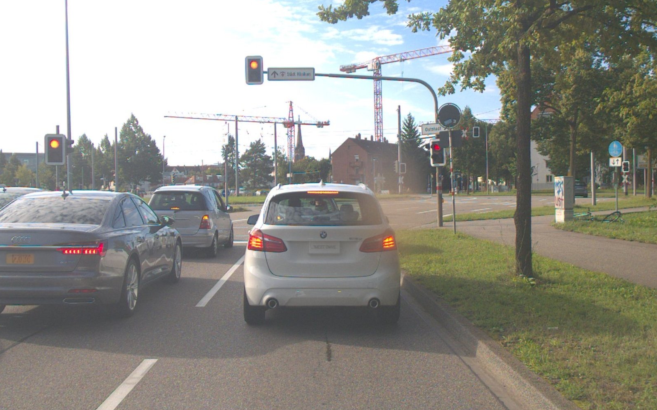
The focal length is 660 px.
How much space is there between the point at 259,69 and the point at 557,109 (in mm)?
17527

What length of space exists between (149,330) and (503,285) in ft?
15.3

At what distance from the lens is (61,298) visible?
6.87 metres

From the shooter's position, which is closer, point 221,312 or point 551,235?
point 221,312

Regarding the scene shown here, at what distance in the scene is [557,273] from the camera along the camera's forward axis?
994 centimetres

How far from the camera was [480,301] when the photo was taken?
7.81 metres

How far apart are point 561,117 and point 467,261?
922 inches

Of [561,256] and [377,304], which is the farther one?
[561,256]

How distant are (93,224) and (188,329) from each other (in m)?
1.50

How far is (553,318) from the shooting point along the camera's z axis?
6.91 meters

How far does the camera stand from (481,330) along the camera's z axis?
6.60 meters

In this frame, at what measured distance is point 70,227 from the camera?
22.9 ft

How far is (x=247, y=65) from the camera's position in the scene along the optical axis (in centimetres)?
2409

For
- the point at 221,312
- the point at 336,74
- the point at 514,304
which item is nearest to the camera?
the point at 514,304

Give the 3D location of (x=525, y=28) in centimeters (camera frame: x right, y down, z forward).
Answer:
(278, -238, 934)

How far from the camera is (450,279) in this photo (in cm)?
940

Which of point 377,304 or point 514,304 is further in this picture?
point 514,304

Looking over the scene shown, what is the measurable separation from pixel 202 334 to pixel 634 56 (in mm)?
7476

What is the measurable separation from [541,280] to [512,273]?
1.29 feet

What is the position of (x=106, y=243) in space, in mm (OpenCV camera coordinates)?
(-2412, 397, 7160)

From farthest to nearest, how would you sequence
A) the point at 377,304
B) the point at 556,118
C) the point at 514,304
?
the point at 556,118, the point at 514,304, the point at 377,304

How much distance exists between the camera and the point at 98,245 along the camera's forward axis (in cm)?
715

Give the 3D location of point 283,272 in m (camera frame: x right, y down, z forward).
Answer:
(-0.47, 0.68, 6.99)
